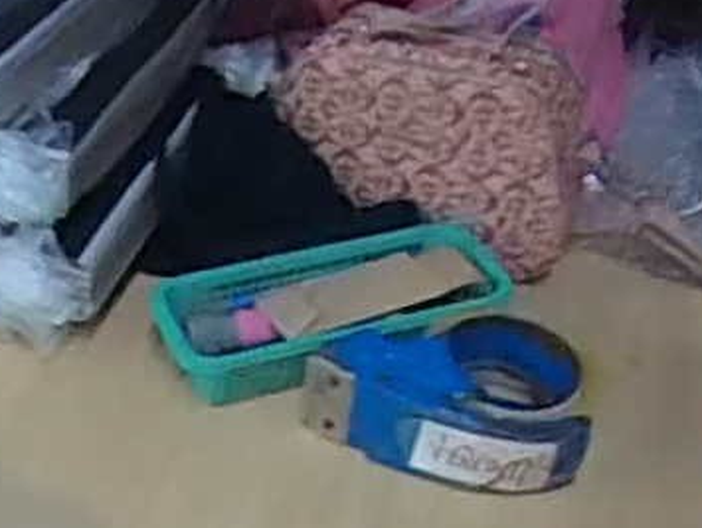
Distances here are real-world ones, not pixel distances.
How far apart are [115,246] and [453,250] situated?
0.239 meters

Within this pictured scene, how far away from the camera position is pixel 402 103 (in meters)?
0.837

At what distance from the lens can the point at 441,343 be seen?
2.477 ft

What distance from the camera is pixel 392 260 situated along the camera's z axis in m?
0.845

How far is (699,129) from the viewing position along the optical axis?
3.484 feet

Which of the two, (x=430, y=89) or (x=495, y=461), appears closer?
(x=495, y=461)

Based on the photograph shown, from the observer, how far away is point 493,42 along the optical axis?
846 mm

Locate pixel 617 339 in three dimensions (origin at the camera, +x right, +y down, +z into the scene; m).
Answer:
(0.191, 0.054, 0.906)

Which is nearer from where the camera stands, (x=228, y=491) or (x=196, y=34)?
(x=228, y=491)

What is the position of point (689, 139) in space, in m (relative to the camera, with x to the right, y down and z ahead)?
(0.280, -0.105, 1.051)

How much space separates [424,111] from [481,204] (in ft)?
0.258

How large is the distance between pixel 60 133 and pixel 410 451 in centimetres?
28.2

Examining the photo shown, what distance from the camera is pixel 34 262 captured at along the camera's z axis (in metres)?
0.739

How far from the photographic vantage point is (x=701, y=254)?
3.147 feet

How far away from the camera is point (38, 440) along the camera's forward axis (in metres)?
0.713

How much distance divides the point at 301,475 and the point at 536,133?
28.7 cm

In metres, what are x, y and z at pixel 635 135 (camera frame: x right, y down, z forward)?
(0.240, -0.110, 1.063)

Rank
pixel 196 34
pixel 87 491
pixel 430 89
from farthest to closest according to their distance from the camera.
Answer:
pixel 196 34 → pixel 430 89 → pixel 87 491

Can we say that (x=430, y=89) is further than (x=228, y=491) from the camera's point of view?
Yes

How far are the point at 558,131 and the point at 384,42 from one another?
135 millimetres

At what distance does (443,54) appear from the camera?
33.18 inches

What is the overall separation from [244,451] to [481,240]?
247 millimetres

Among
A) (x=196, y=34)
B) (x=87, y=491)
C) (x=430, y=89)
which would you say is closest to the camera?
(x=87, y=491)
